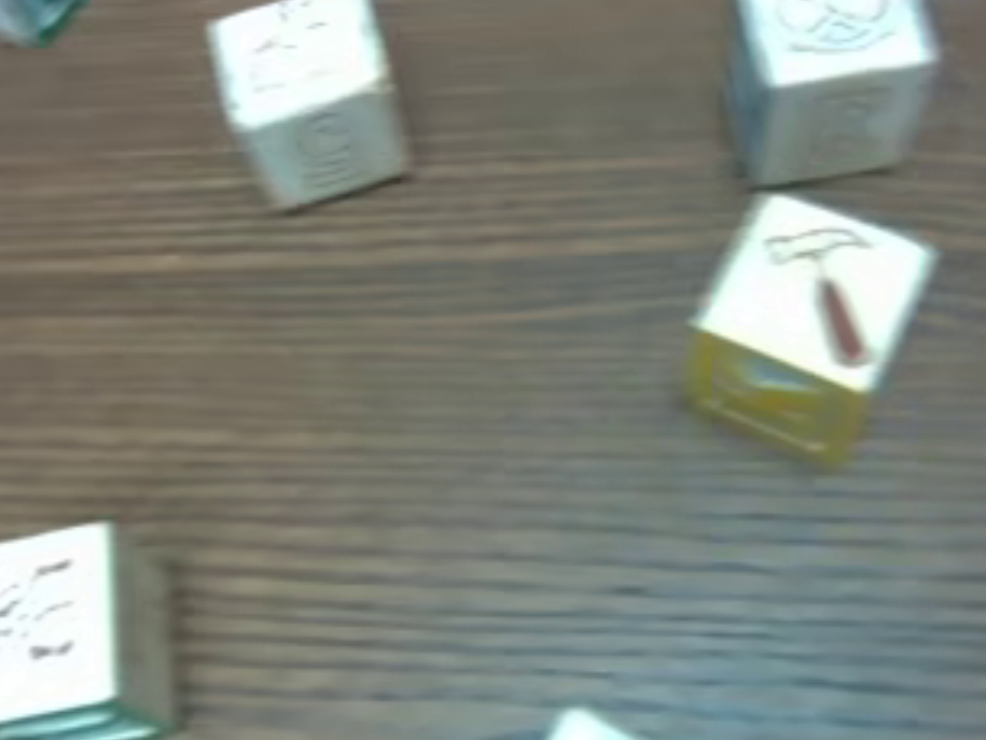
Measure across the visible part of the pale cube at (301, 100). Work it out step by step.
True size ~ 3.2 cm
Edges: (228, 122), (389, 74)
Size in the image = sqrt((389 - 228)**2 + (122 - 74)**2) = 168 px
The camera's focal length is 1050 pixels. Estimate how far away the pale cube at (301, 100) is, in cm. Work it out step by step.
Distance from the camera = focal length * true size / size in the image = 1050 * 3.2 / 168 = 20.0 cm
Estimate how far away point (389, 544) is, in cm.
19.7
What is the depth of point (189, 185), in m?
0.234
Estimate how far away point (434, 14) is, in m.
0.243
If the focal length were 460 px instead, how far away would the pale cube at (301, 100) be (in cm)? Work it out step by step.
Distance from the camera = focal length * true size / size in the image = 460 * 3.2 / 168 = 8.8 cm
